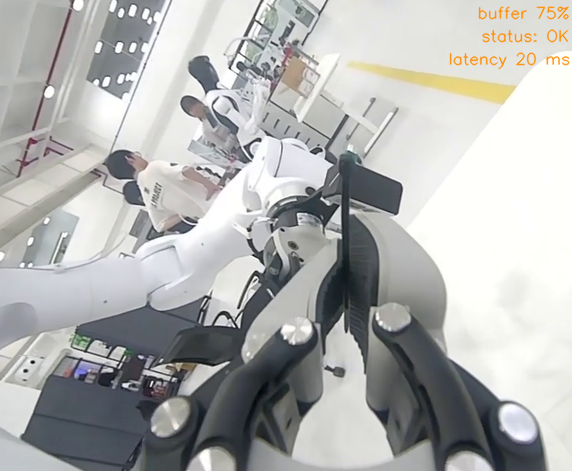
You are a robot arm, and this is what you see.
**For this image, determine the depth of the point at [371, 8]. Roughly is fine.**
16 ft.

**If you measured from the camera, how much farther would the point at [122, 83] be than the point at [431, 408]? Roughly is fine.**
22 ft.

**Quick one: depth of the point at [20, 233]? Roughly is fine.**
20 ft.

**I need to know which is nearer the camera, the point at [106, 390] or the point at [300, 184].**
The point at [300, 184].

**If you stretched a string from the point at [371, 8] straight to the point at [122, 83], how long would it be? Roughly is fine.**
15 ft.

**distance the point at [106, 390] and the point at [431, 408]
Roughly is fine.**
17 ft.

